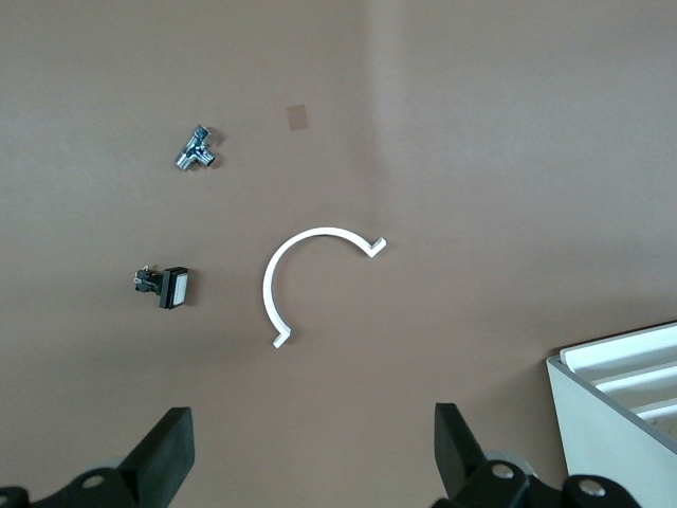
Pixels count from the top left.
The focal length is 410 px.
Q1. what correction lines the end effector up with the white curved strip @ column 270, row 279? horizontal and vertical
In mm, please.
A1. left 83 / up 2

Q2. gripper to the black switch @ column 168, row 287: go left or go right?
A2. left

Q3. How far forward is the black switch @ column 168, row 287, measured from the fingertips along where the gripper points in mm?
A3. 344

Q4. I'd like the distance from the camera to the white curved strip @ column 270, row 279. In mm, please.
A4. 534

